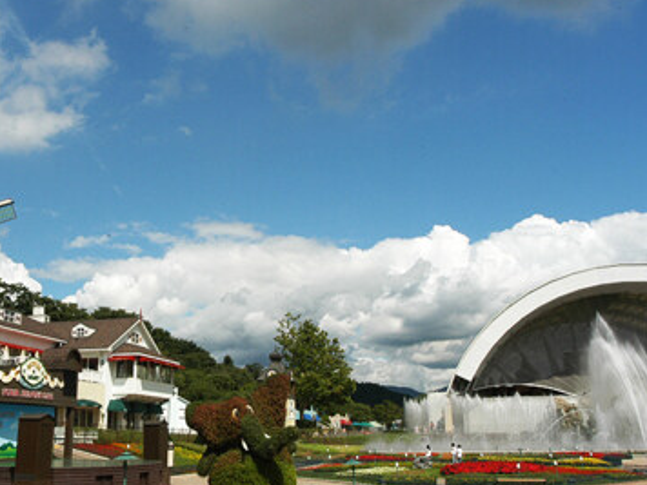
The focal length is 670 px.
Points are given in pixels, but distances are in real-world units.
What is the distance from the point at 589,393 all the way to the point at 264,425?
5669 centimetres

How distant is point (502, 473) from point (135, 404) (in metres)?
26.8

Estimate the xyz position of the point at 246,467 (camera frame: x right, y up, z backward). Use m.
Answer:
(-1.61, -4.63, -13.65)

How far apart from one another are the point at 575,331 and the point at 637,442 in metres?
24.4

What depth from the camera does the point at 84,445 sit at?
34.9 meters

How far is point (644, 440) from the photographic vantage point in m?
54.7

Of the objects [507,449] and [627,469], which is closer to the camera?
[627,469]

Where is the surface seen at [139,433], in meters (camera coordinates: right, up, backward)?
(-11.60, -12.02, -40.92)

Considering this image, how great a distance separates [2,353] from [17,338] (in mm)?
2039

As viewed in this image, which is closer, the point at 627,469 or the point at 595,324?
the point at 627,469

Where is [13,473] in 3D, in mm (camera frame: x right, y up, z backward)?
(-10301, -7707, -21144)

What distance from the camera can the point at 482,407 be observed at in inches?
2584

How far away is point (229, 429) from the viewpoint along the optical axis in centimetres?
1381

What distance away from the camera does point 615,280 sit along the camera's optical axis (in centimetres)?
7038

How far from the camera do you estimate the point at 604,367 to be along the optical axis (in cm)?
5883

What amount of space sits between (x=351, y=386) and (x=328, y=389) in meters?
3.29

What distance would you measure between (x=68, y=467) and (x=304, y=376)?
44026mm

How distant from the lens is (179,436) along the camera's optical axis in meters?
48.2

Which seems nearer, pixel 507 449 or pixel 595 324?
pixel 507 449

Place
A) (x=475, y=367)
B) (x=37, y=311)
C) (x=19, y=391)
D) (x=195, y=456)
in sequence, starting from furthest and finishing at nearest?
(x=475, y=367) > (x=37, y=311) > (x=195, y=456) > (x=19, y=391)

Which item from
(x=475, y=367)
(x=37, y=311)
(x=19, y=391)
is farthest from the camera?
(x=475, y=367)

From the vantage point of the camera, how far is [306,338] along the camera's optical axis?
67.5m

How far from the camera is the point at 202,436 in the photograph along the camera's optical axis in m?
14.1
